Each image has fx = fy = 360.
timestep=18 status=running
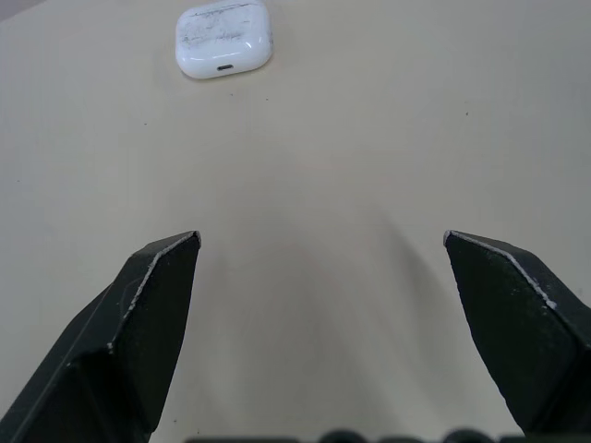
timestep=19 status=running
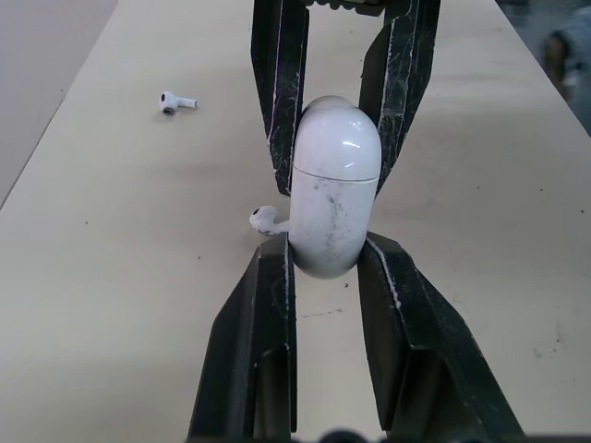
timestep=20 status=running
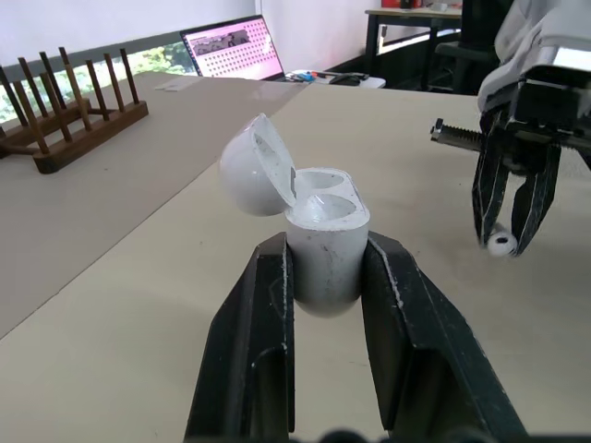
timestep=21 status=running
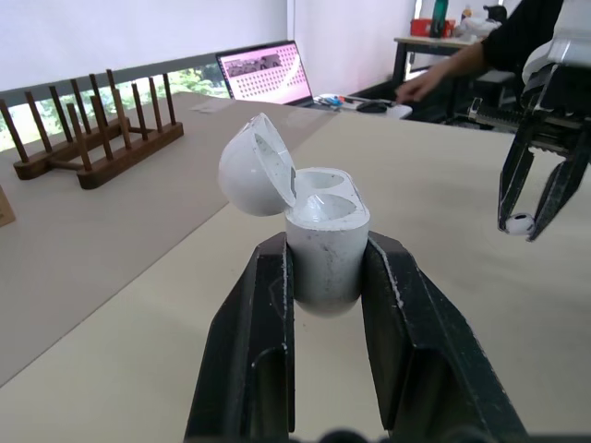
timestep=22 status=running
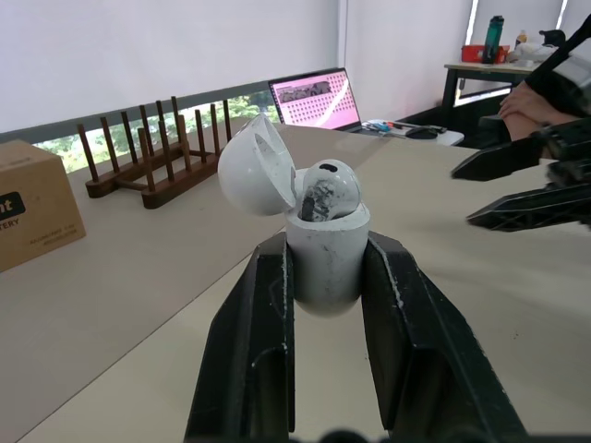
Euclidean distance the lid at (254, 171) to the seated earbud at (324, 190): 1.7 centimeters.
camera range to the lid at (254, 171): 7.9 centimeters.
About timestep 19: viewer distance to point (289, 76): 9.8 centimeters.
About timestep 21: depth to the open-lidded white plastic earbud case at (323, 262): 8.2 centimeters.
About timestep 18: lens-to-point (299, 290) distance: 13.1 centimeters.
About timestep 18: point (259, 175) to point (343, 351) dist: 7.9 centimeters.
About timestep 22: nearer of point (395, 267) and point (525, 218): Point (395, 267).
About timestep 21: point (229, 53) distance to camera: 102.9 centimeters.
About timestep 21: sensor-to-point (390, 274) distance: 7.3 centimeters.
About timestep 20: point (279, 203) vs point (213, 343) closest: Point (213, 343).
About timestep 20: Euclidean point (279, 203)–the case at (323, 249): 1.6 centimeters.
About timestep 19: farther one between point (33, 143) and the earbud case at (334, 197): Point (33, 143).
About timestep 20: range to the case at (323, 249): 8.1 centimeters.
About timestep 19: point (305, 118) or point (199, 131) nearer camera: Point (305, 118).
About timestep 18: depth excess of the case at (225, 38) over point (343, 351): 6.0 centimeters.
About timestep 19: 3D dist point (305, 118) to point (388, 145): 3.0 centimeters.
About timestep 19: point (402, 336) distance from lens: 6.3 centimeters.
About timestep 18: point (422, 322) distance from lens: 12.1 centimeters.
